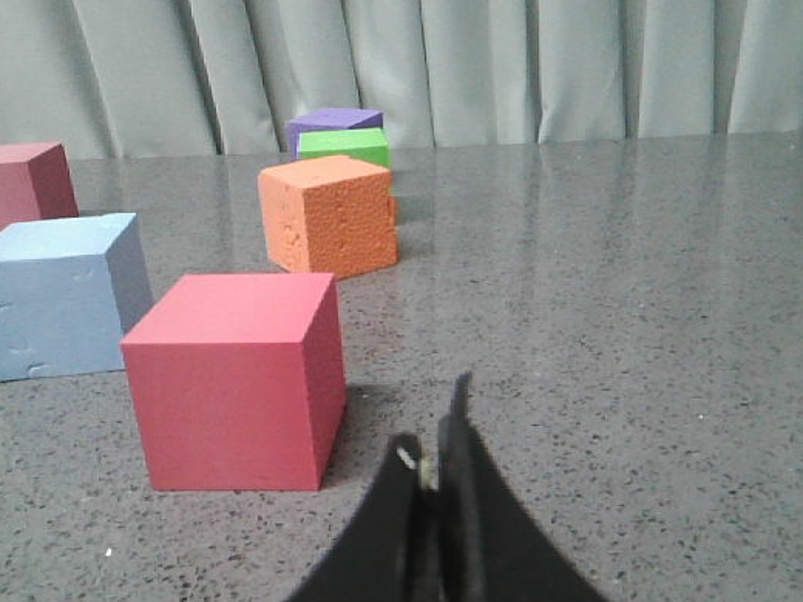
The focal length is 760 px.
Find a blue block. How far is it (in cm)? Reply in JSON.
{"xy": [59, 292], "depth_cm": 34.7}
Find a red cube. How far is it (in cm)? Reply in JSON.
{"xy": [237, 378], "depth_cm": 25.4}
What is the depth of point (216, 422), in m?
0.262
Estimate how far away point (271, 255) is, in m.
0.488
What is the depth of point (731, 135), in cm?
75.5
